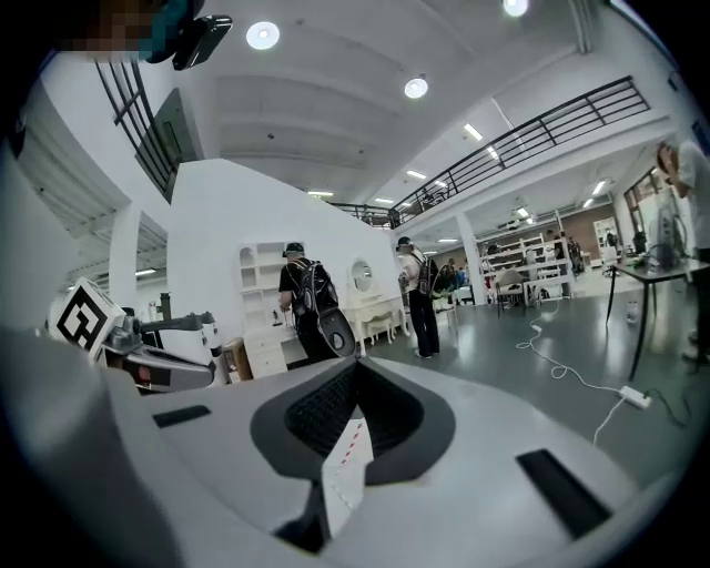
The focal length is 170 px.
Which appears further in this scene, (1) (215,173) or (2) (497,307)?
(2) (497,307)

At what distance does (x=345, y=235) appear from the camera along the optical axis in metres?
3.06

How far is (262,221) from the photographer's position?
2.33m

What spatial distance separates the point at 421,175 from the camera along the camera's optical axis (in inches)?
267.85

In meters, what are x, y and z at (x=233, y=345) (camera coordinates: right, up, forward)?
(-1.414, -0.759, 1.559)

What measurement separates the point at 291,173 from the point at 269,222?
5.17 metres

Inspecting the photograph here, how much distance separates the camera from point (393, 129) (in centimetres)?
466.2

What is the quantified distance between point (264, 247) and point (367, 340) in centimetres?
238.5

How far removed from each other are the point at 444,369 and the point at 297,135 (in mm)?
6974

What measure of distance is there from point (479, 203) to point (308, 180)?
6680 mm

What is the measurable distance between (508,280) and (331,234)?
11.774 ft

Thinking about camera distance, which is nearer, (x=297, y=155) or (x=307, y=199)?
(x=307, y=199)

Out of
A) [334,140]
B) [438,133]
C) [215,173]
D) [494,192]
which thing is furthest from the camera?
[334,140]

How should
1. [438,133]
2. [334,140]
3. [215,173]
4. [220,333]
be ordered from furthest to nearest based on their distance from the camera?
[334,140], [438,133], [215,173], [220,333]

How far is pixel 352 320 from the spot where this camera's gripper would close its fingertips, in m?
2.61

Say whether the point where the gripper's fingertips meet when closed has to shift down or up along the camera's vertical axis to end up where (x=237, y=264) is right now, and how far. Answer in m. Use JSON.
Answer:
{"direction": "up", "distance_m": 0.240}

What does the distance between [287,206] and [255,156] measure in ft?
14.51

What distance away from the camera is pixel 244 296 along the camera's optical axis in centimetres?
200.5

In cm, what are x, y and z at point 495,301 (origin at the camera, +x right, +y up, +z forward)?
(358.5, -59.8, 366.8)

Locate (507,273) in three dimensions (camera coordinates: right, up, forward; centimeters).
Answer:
(298.7, 10.0, 271.3)

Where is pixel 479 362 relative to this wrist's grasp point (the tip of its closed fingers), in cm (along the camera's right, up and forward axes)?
(135.2, -87.9, 140.3)

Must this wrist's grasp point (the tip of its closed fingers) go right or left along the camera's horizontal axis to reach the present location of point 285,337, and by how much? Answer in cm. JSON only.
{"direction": "left", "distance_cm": 86.8}

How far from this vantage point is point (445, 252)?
8.19 meters

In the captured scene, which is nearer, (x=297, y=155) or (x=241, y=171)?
(x=241, y=171)

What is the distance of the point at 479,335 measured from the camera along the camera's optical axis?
217.2 centimetres

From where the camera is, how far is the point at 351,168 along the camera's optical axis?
6.46 m

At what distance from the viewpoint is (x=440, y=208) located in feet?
13.45
